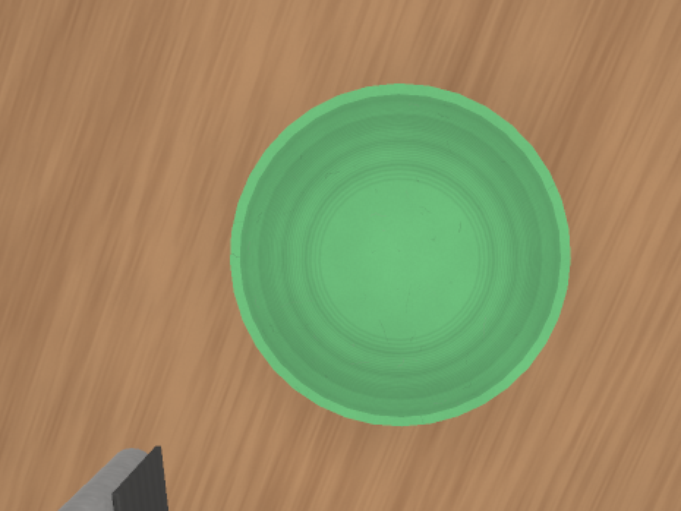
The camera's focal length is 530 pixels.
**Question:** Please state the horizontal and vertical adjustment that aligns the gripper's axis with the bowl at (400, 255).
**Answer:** 0.4 cm left; 3.5 cm up

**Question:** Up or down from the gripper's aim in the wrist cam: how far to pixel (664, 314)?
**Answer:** 1.4 cm up

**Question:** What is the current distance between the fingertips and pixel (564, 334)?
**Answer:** 10.5 cm

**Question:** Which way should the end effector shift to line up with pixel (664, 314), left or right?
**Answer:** right

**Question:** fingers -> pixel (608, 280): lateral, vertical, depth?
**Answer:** 7.0 cm right; 2.5 cm up; 9.1 cm forward

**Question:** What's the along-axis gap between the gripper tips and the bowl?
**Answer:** 8.9 cm

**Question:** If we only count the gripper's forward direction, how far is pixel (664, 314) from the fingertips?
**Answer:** 8.9 cm

